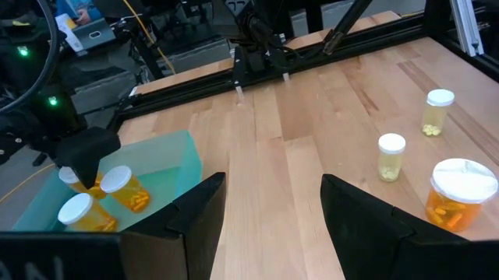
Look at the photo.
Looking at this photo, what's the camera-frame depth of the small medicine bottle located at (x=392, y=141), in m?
Approximately 0.279 m.
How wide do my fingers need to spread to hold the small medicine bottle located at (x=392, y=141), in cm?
Approximately 2.2 cm.
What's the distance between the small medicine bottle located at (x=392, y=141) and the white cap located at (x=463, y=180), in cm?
Approximately 7.4 cm.
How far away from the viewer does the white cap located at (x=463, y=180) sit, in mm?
Approximately 221 mm.
